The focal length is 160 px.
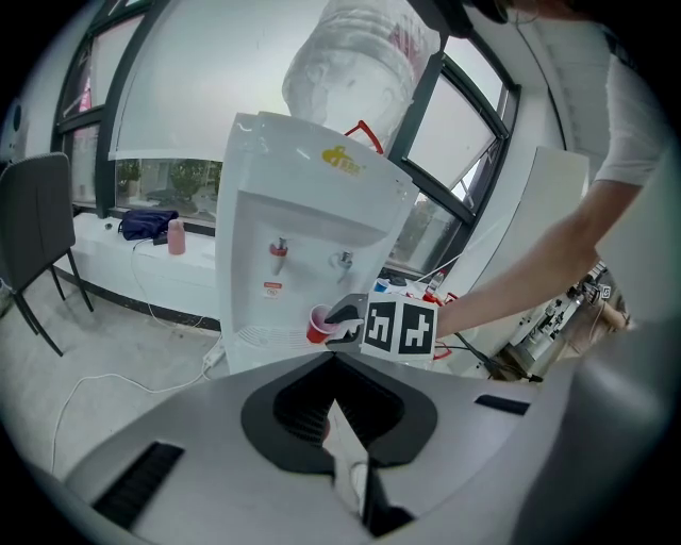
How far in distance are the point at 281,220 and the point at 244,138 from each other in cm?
12.6

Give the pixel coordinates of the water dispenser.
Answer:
[309,202]

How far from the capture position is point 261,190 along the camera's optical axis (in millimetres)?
177

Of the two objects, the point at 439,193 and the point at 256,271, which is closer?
the point at 256,271

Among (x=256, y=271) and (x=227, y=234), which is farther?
(x=256, y=271)

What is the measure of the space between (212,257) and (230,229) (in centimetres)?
56.8

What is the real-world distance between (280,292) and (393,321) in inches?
9.17

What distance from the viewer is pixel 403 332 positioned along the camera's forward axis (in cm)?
15.3

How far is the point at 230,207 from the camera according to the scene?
6.99 inches

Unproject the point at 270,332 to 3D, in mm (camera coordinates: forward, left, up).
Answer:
(343, 158, -138)

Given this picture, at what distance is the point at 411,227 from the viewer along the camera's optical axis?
1128 mm

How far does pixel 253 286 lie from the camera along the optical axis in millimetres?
285

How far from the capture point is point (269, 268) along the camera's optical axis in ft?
0.910

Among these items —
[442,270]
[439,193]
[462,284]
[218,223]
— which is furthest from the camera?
[442,270]

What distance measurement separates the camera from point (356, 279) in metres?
0.330

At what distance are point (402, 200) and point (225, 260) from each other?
0.971 feet

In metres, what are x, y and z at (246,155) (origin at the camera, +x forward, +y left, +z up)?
(0.150, 0.110, 0.139)

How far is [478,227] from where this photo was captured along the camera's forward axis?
1036 millimetres
